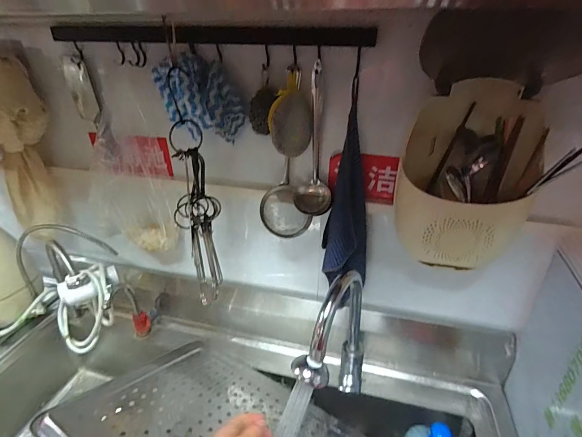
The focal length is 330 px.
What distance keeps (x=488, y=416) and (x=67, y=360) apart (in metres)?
0.986

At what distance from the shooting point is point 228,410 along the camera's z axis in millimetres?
567

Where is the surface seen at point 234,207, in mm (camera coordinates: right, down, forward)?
(-120, -24, 700)

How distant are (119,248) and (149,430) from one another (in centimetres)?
46.0

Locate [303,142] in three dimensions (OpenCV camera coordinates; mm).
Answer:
(21, -131, 560)

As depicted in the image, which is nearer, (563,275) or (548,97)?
(548,97)

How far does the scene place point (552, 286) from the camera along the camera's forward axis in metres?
0.525

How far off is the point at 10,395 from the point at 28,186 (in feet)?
1.560

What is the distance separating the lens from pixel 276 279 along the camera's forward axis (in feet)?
2.462

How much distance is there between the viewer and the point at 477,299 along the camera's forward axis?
0.667m

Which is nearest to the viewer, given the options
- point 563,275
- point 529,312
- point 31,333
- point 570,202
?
point 563,275

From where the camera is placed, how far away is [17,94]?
0.637m

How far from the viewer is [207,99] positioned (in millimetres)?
535

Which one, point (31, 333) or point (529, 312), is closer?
point (529, 312)

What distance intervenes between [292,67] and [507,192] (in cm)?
37.0

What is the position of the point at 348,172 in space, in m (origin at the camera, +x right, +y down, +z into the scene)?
(0.099, -0.079, 0.562)

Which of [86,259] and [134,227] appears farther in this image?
[86,259]

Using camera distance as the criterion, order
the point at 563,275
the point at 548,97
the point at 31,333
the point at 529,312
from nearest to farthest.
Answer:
the point at 548,97
the point at 563,275
the point at 529,312
the point at 31,333

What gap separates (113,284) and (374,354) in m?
0.592

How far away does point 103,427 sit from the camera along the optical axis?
0.491 meters

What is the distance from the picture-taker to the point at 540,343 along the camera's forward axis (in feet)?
1.870

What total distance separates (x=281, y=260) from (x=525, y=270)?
17.89 inches

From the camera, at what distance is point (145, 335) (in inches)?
31.17
